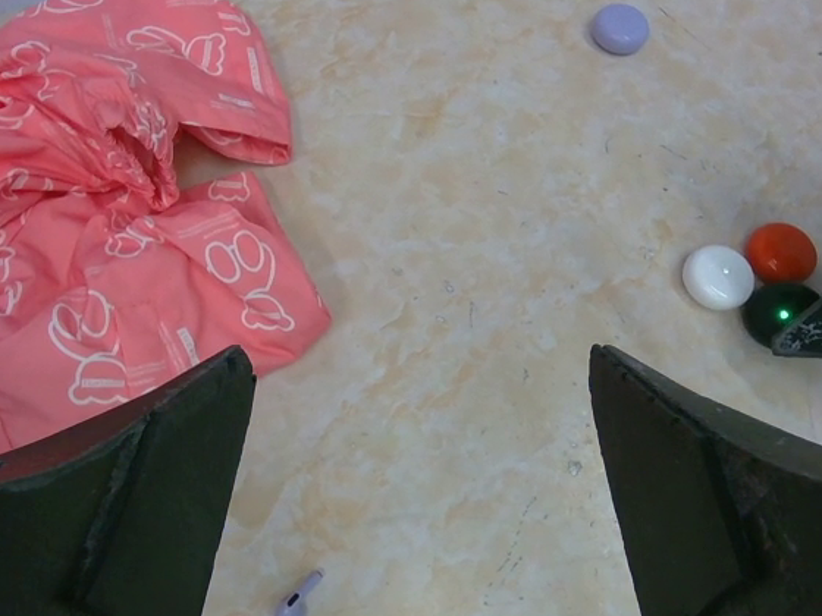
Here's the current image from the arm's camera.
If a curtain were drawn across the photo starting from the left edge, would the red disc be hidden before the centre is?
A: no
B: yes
A

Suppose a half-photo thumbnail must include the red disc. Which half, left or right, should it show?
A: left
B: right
B

